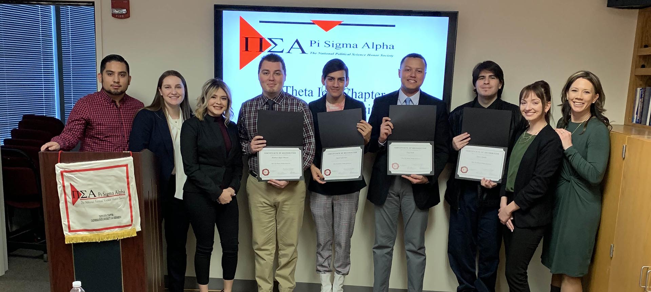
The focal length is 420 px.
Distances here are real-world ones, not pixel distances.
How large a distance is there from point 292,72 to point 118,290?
1733 millimetres

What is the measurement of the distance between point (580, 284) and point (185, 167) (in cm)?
244

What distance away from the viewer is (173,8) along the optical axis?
302 centimetres

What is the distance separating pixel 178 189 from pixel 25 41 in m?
3.72

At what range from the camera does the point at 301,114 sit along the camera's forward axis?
8.59ft

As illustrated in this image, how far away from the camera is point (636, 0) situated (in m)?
2.55

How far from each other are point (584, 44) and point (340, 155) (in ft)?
6.07

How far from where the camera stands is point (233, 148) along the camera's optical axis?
8.48 feet

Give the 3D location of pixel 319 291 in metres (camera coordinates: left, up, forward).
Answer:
(0.05, -1.11, 3.23)

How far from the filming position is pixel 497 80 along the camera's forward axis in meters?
2.64

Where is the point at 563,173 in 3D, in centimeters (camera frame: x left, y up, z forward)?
(-135, -15, 240)

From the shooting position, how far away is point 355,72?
2959 millimetres

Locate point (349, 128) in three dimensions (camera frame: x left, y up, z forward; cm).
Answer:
(-15, 11, 263)

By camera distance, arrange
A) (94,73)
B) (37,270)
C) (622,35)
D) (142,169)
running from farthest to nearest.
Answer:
(94,73)
(37,270)
(622,35)
(142,169)

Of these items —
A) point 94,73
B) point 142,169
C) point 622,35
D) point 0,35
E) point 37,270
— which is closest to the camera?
point 142,169

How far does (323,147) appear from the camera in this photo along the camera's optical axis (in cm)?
267

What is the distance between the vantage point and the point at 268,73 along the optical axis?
262 centimetres

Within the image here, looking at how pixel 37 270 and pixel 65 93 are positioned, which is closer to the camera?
pixel 37 270

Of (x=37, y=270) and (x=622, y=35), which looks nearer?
(x=622, y=35)

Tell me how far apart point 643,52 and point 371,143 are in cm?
188

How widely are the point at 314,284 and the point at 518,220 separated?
158 cm

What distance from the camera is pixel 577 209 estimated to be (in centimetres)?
237

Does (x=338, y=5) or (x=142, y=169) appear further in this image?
(x=338, y=5)
